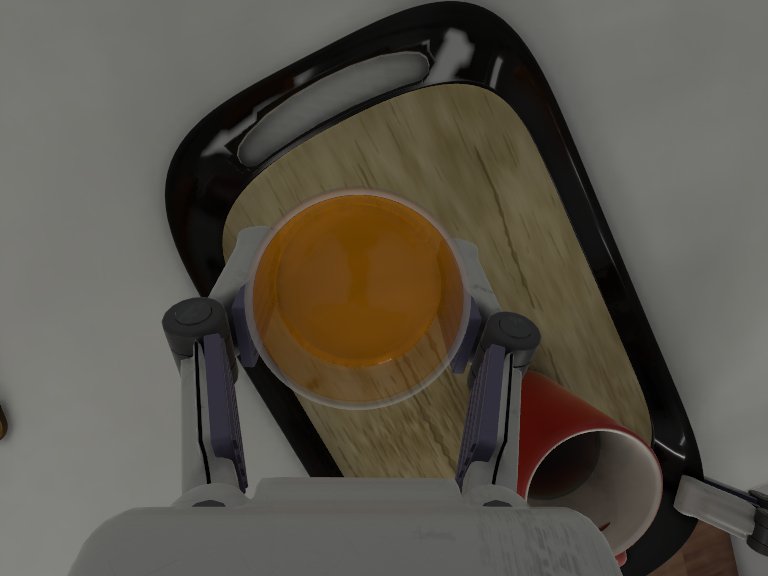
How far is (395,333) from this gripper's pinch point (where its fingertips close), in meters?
0.023

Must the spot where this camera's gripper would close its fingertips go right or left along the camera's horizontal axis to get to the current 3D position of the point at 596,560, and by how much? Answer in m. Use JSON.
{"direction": "right", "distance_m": 0.037}

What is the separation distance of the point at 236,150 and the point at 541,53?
22.0cm

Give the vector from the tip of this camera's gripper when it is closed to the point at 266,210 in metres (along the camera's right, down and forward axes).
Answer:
(-0.072, -0.050, 0.126)

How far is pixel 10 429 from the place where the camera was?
0.269 meters

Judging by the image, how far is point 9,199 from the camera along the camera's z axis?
0.251 metres

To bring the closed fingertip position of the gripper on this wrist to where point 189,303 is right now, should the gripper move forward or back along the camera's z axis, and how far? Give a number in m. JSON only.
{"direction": "back", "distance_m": 0.038}

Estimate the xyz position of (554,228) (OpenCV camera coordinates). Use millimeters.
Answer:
(125, -44, 281)

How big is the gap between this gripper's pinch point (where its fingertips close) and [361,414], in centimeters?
17.9

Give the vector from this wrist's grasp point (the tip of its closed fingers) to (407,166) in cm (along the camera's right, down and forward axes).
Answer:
(2.5, -8.1, 13.0)

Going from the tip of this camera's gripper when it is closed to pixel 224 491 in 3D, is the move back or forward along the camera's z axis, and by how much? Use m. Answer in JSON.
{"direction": "back", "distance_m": 0.072}

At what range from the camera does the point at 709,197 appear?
0.292 metres

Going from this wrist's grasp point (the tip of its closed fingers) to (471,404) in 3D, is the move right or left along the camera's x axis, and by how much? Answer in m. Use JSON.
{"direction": "right", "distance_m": 0.032}

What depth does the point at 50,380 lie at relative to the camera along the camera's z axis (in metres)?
0.267

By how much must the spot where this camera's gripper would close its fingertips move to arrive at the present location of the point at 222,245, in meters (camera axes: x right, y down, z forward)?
(-0.102, -0.026, 0.125)

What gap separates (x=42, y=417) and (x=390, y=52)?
1.122ft

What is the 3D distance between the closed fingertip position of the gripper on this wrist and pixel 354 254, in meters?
0.010

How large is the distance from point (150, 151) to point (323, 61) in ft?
0.430

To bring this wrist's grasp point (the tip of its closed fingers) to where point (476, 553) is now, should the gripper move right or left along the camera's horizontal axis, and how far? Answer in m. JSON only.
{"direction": "right", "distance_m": 0.021}

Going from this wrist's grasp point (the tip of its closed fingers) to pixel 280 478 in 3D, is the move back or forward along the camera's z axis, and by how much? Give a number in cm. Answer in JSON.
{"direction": "back", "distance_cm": 7.7}
